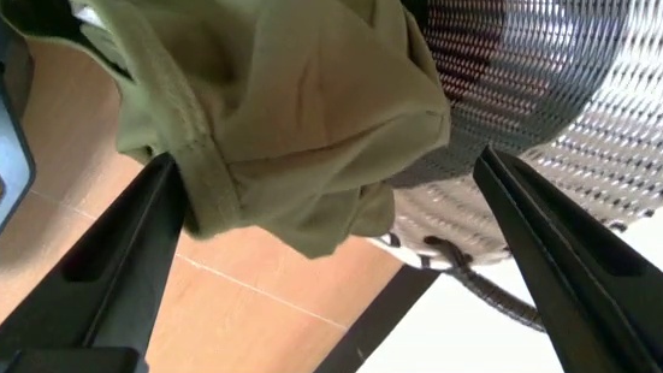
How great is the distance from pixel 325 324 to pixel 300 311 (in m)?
0.081

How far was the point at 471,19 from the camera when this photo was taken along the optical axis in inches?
22.42

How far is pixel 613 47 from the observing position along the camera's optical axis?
0.441 m

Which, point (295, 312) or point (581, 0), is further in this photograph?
point (295, 312)

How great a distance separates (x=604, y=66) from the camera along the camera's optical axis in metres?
0.445

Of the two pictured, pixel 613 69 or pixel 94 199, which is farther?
pixel 94 199

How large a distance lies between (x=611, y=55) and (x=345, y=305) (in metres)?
0.655

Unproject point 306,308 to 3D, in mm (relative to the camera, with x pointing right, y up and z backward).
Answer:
(-55, -257, -832)

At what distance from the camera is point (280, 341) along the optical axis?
84.0 cm

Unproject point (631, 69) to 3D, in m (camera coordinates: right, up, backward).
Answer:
(0.313, 0.123, -0.422)

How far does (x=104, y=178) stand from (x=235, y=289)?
313 millimetres

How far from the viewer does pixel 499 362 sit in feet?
2.339

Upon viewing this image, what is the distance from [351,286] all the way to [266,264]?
21.5cm

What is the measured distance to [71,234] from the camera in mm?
584

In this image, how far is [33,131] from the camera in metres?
0.507

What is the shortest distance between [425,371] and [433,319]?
10.0 centimetres

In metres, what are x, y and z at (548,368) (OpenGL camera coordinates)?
(0.349, -0.295, -0.658)

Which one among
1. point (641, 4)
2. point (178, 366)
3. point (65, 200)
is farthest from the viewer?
point (178, 366)

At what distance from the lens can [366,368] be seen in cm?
85.5

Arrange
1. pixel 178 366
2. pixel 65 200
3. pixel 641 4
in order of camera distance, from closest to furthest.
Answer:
1. pixel 641 4
2. pixel 65 200
3. pixel 178 366

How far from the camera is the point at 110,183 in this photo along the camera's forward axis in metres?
0.577

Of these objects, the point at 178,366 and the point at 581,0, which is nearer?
the point at 581,0

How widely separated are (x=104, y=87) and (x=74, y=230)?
0.760 feet
